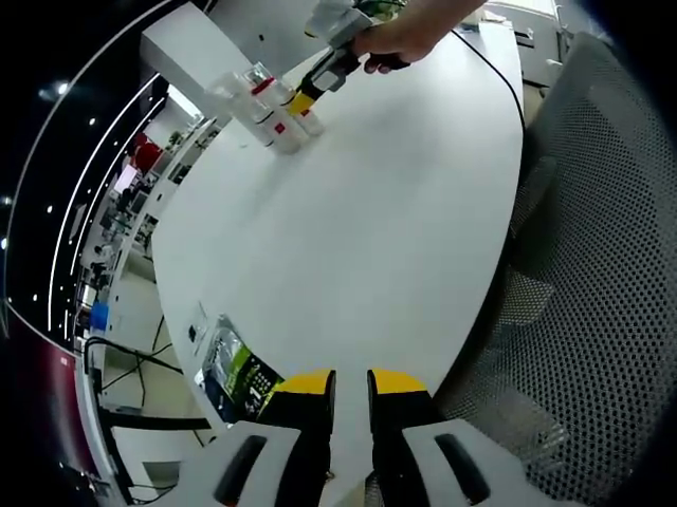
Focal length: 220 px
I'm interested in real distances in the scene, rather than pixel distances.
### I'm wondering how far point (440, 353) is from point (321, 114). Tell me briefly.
Around 42.9 centimetres.

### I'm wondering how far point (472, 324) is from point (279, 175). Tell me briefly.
Around 31.6 centimetres.

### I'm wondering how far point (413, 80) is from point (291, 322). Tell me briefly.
Around 43.3 centimetres.

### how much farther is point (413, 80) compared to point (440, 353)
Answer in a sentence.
Point (413, 80) sits 15.1 centimetres further back.

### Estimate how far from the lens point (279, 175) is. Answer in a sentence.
The depth is 31.1 centimetres.

